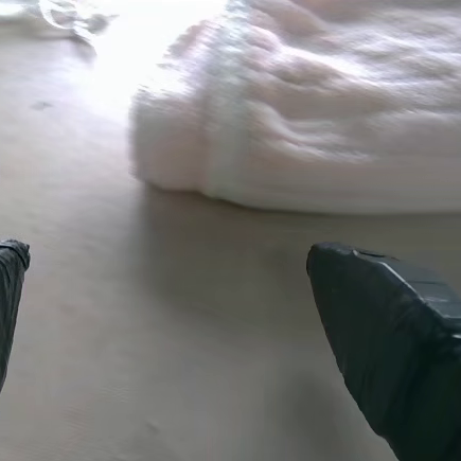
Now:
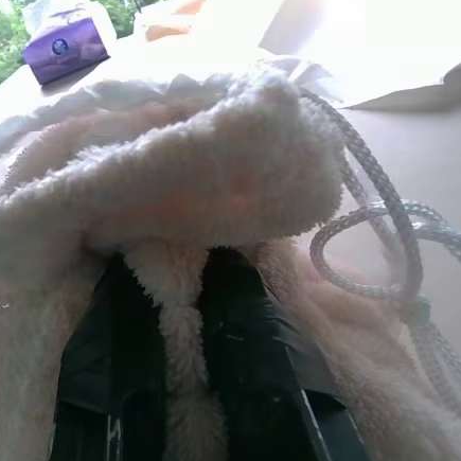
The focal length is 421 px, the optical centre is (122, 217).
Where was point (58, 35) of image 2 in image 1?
out of view
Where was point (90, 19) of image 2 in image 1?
out of view
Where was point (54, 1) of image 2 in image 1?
out of view
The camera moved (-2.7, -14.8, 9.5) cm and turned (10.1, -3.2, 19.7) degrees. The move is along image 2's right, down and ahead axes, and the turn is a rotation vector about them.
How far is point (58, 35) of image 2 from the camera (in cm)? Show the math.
In image 1: out of view, so can't triangulate
Depth by eye ≈ 55.9 cm
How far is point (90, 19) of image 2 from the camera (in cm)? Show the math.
In image 1: out of view, so can't triangulate
Depth by eye ≈ 53.3 cm
